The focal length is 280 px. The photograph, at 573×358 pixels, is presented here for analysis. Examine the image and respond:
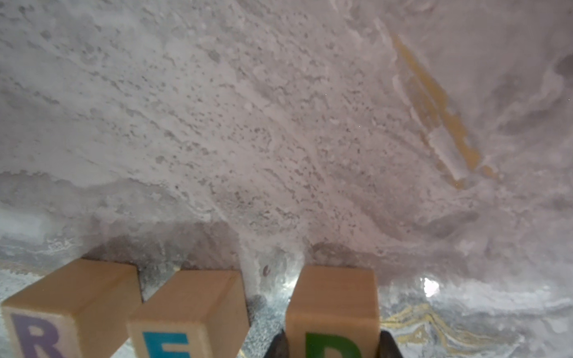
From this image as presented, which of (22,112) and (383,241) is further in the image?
(22,112)

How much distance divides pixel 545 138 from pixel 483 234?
0.117 ft

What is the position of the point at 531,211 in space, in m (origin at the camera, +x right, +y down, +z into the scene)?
(0.086, 0.010, 0.086)

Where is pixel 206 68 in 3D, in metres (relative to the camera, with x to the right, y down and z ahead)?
(-0.027, -0.035, 0.104)

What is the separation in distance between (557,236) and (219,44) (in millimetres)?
133

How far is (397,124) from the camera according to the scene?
0.091 meters

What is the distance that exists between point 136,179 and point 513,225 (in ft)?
0.474

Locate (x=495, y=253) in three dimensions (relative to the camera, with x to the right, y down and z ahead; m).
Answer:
(0.077, 0.026, 0.092)

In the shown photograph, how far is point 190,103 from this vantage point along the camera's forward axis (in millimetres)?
108

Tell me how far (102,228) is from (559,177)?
7.02 inches

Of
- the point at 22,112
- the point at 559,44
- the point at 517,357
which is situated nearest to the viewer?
the point at 559,44

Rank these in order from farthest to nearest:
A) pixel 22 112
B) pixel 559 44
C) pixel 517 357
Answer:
pixel 22 112
pixel 517 357
pixel 559 44

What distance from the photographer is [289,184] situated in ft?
0.348

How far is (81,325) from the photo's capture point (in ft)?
0.363

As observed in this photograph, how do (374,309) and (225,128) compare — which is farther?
(225,128)

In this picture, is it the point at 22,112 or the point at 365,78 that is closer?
the point at 365,78

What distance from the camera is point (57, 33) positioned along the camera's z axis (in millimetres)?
115

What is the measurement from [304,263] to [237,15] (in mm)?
87

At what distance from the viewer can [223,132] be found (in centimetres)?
10.8

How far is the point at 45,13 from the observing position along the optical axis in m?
0.114

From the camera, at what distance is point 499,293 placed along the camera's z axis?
0.095 metres

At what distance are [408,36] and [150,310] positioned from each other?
0.122 metres

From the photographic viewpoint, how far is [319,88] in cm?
9.5
